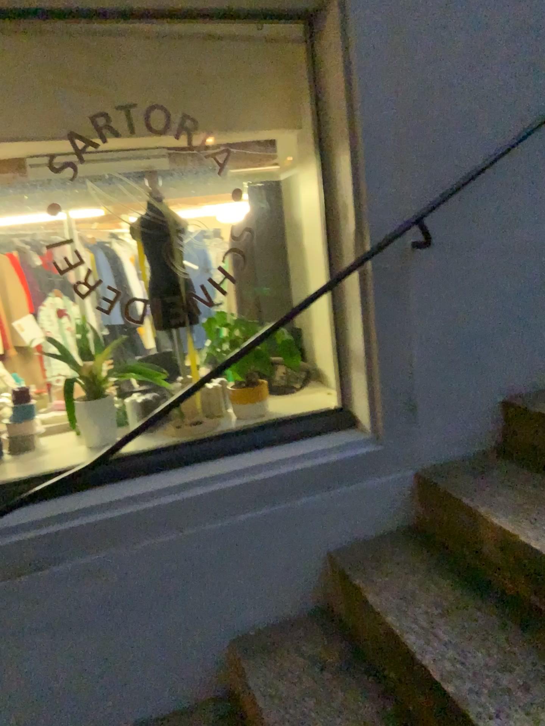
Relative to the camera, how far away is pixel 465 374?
1.88m

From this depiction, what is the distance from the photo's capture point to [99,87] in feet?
5.88

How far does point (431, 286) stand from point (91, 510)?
3.78ft

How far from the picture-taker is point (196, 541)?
166 centimetres

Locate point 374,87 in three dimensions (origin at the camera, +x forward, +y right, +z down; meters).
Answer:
(1.66, 0.28, -0.73)

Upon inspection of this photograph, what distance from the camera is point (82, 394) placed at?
1858 millimetres

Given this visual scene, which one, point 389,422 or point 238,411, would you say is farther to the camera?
point 238,411

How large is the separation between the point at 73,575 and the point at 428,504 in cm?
104

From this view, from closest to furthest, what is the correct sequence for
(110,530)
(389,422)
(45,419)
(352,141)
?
(110,530), (352,141), (389,422), (45,419)

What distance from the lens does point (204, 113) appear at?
6.48 feet

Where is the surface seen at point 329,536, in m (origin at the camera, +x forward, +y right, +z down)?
(1.80, 0.17, 0.54)

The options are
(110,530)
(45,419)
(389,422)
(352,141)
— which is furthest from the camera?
(45,419)

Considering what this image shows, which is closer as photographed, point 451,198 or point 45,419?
point 451,198

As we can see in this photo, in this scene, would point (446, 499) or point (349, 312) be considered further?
point (349, 312)

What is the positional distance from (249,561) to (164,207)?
107 centimetres

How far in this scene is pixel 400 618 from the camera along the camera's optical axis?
1.46 m

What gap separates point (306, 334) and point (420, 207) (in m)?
0.74

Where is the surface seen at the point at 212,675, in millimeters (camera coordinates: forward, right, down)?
(1735, -168, 920)

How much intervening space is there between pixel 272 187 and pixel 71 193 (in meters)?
0.87

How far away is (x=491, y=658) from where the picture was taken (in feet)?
4.25

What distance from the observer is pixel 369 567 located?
67.3 inches

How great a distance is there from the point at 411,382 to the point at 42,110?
1.36 metres

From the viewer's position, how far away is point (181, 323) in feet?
5.98
